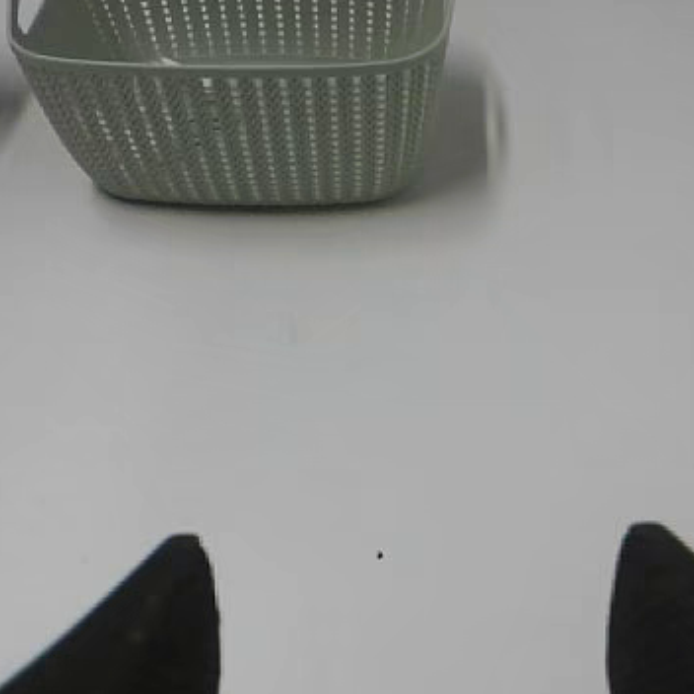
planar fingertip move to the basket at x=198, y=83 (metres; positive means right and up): -0.090, 0.023
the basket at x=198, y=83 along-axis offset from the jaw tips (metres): 0.349
